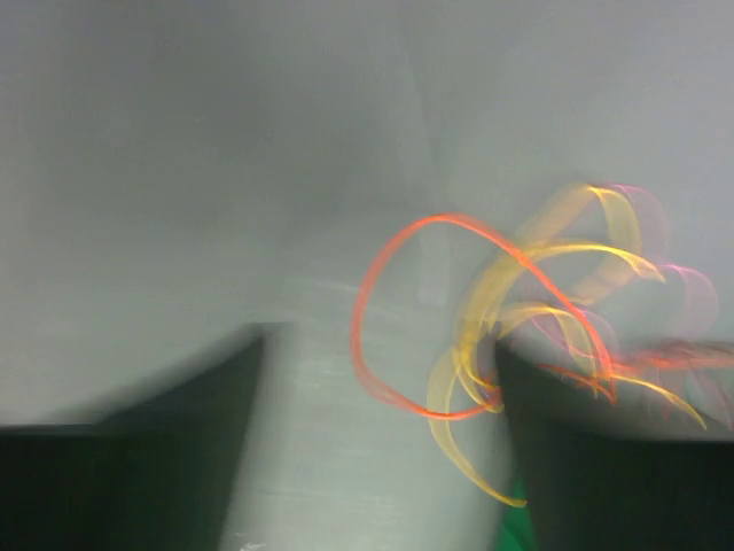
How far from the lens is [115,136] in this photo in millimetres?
155

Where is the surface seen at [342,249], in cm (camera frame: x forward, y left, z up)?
(19.9, 1.4, 1.2)

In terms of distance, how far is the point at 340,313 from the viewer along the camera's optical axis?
0.210 meters

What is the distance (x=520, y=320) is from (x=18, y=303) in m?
0.230

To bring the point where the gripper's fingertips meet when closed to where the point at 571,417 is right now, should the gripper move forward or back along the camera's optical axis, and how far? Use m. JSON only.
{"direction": "back", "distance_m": 0.077}

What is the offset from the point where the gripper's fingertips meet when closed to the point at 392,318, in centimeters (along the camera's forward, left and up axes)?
(7.1, -0.9, -0.2)

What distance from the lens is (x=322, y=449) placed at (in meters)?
0.233

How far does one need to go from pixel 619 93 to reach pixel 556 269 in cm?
9.4

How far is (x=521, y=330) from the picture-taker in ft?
0.831

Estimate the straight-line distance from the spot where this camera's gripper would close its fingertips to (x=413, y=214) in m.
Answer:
0.076

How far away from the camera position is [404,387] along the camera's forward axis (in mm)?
238

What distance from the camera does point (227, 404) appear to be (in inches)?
3.60

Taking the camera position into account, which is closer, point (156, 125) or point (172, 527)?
point (172, 527)

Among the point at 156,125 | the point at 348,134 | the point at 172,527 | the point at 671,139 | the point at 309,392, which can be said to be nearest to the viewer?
the point at 172,527

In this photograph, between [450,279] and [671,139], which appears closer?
[450,279]

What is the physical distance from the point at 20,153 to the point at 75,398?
97mm

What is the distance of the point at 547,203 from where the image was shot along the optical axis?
230mm

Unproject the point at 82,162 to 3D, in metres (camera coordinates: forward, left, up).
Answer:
(0.154, 0.101, 0.040)

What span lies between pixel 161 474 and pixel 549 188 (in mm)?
216

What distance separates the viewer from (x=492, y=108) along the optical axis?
0.202 meters

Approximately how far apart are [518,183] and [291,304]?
124mm

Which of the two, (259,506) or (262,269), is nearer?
(262,269)

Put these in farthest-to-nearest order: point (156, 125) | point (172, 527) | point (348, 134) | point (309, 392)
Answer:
point (309, 392)
point (348, 134)
point (156, 125)
point (172, 527)

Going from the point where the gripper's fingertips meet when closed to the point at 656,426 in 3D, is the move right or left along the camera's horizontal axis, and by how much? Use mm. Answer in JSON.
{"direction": "right", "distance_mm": 42}

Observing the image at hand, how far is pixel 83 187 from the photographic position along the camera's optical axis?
0.515 feet

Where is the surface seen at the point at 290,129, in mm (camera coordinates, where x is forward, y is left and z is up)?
(175, 32, 57)

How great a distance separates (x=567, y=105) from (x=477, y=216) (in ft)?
0.225
